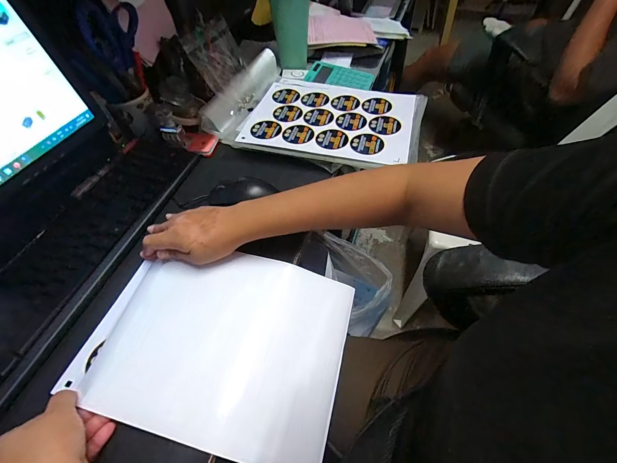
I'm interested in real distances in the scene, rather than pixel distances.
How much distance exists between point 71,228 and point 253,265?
0.273 m

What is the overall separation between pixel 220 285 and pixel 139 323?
4.06 inches

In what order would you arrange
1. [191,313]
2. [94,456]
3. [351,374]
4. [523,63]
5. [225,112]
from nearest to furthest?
1. [94,456]
2. [191,313]
3. [351,374]
4. [225,112]
5. [523,63]

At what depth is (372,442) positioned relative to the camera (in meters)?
0.376

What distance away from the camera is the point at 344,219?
36.2 cm

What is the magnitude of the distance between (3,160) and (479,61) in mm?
1319

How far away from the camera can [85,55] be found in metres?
0.439

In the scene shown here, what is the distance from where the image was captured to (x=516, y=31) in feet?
3.242

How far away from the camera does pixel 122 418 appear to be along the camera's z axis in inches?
11.40

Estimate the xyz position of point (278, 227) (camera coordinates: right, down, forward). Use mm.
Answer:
(-38, -5, 372)

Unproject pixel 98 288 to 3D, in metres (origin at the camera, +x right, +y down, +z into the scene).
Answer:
(-0.276, 0.075, 0.387)

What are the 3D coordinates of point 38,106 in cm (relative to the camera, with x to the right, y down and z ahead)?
(-37.8, -17.4, 41.1)

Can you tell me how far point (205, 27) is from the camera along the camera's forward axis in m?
0.555

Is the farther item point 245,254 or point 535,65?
point 535,65

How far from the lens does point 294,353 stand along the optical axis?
0.363m

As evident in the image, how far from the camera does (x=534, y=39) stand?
1.043m

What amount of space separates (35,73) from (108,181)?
0.532 ft

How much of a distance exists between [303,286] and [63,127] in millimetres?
431

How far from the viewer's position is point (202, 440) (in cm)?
28.5

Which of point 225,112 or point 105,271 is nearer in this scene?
point 105,271

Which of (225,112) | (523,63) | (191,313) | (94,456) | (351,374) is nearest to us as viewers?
(94,456)

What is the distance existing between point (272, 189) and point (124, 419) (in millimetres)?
332
